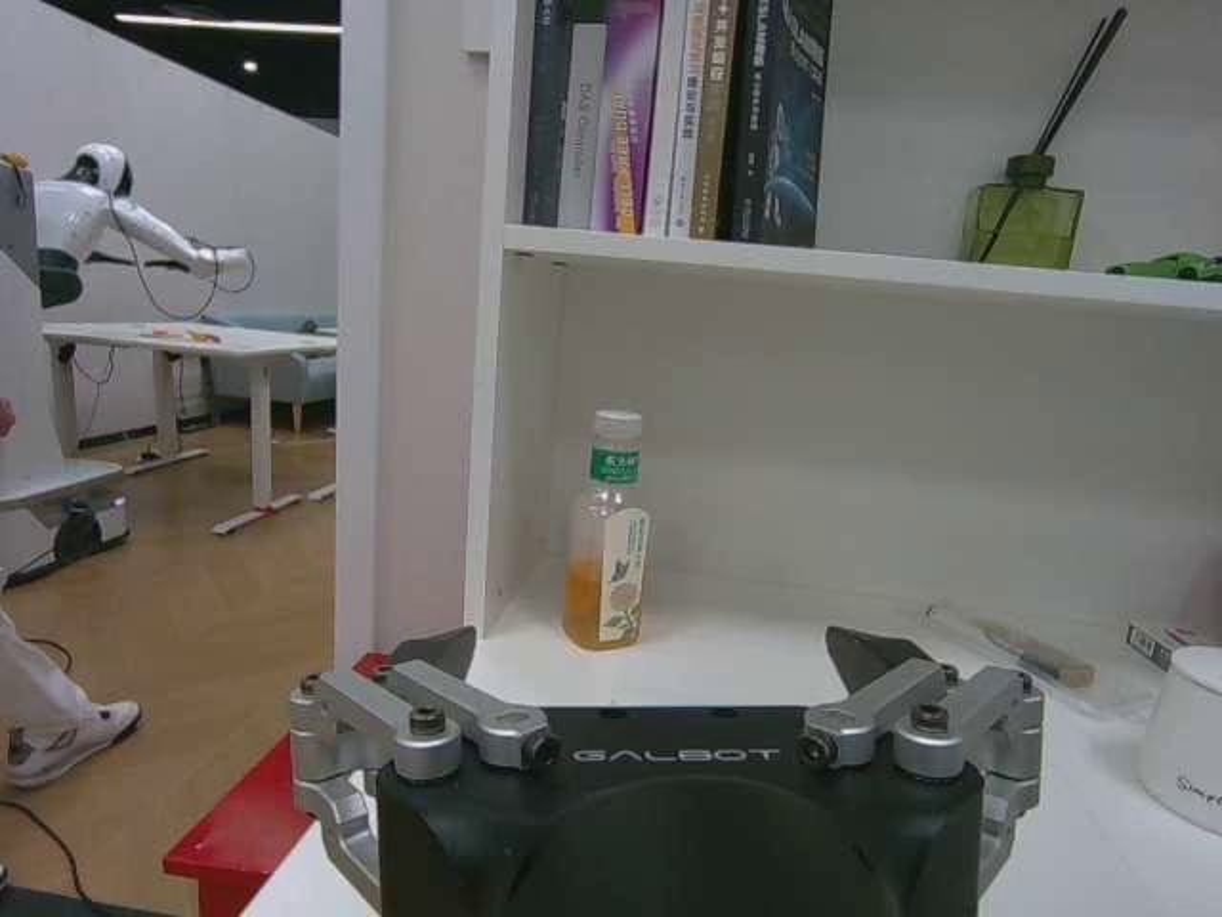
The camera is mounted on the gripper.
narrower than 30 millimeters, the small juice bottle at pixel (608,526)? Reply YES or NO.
NO
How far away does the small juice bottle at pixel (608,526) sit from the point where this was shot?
about 62.2 centimeters
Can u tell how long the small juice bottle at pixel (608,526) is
about 20.2 centimeters
